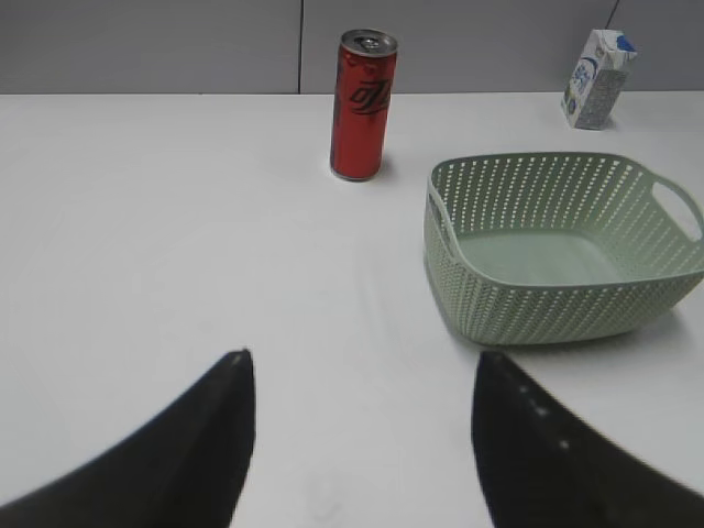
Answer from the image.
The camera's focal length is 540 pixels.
Is the basket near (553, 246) sitting left or right of the fingertips? right
i need the depth for the basket
Use cm. roughly 51.5 centimetres
